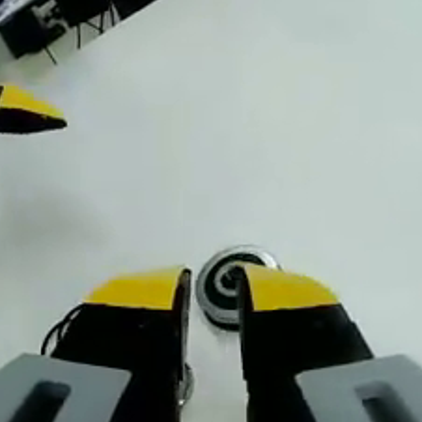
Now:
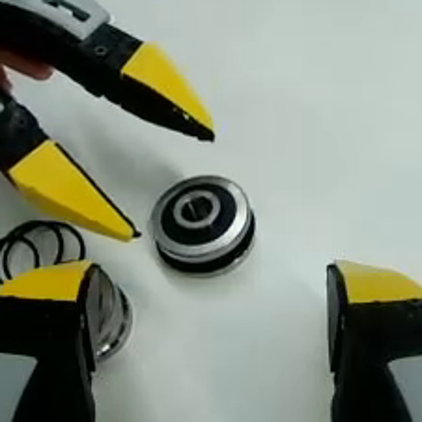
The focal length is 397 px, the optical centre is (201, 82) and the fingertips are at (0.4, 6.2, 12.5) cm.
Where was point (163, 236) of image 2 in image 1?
[207, 303]
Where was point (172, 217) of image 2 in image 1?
[214, 286]
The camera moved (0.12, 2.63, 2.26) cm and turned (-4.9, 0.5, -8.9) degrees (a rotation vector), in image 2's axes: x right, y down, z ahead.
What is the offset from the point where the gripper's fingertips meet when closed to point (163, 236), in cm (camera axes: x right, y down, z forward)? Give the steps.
Match in image 1: (207, 303)
Lens distortion: too large to triangulate
Depth by eye ≈ 14.8 cm
Right of the camera ≈ -1.5 cm
Down from the camera ≈ 6.1 cm
From the fingertips = (right, down, depth) − fingertips = (-1.5, 6.1, 14.8) − (0.4, 6.2, 12.5) = (-1.9, -0.1, 2.3) cm
Between the fingers? no
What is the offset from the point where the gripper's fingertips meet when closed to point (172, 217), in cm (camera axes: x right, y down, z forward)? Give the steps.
Match in image 1: (214, 286)
Lens distortion: too large to triangulate
Depth by eye ≈ 15.4 cm
Right of the camera ≈ -1.2 cm
Down from the camera ≈ 5.5 cm
From the fingertips = (right, down, depth) − fingertips = (-1.2, 5.5, 15.4) − (0.4, 6.2, 12.5) = (-1.6, -0.7, 2.9) cm
Between the fingers? no
